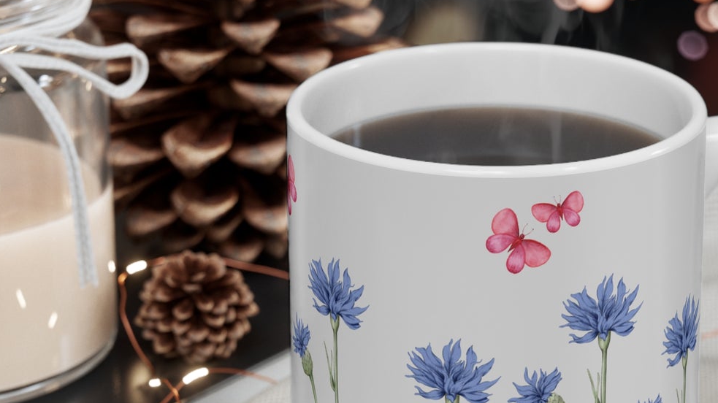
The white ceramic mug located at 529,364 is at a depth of 15.3 inches.
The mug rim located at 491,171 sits 14.7 inches from the camera.
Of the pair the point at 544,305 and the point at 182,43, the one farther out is the point at 182,43.
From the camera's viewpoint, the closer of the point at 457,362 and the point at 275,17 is the point at 457,362.
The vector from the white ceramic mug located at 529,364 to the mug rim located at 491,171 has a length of 1.5 inches.
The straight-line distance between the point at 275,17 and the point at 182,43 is 1.1 inches.
